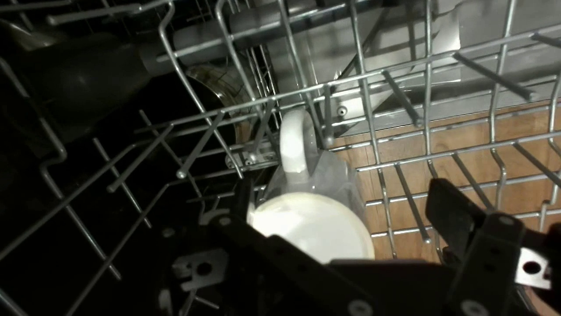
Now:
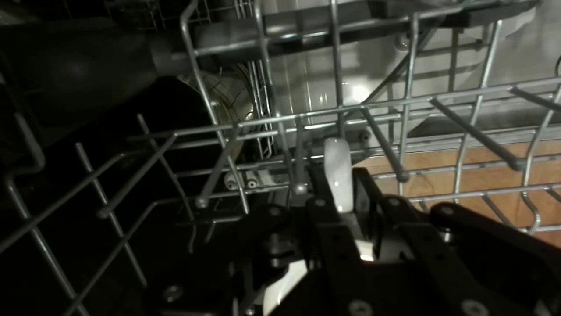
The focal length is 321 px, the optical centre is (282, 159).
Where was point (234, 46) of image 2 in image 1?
[205, 45]
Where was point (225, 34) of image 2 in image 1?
[198, 35]
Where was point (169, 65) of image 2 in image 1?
[156, 67]
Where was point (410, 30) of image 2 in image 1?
[351, 14]
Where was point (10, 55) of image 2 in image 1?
[30, 76]
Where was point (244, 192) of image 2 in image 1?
[240, 169]
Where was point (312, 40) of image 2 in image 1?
[269, 32]
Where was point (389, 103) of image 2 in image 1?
[346, 79]
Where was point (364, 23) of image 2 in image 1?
[311, 12]
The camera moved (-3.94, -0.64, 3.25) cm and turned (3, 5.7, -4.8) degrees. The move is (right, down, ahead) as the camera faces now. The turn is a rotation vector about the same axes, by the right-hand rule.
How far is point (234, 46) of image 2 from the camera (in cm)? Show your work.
Match in image 1: (205, 45)
Lens distortion: small
With the camera's turn undone = (205, 45) rotated by (-3, -5.7, 4.8) degrees = (181, 53)
Shift in x = 181 - 234 = -53 px
Pixels from centre = 181 - 282 = -101 px
Depth = (focal length * move right - pixels from centre * move ahead) / shift = (321 * (-3.94) - (-101) * 3.25) / (-53) = (-1264.74 - (-328.25)) / (-53) = -936.49 / (-53) = 17.7 cm
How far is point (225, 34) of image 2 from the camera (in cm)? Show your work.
Match in image 1: (198, 35)
Lens distortion: small
With the camera's turn undone = (198, 35) rotated by (-3, -5.7, 4.8) degrees = (175, 43)
Shift in x = 175 - 225 = -50 px
Pixels from centre = 175 - 282 = -107 px
Depth = (focal length * move right - pixels from centre * move ahead) / shift = (321 * (-3.94) - (-107) * 3.25) / (-50) = (-1264.74 - (-347.75)) / (-50) = -916.99 / (-50) = 18.3 cm
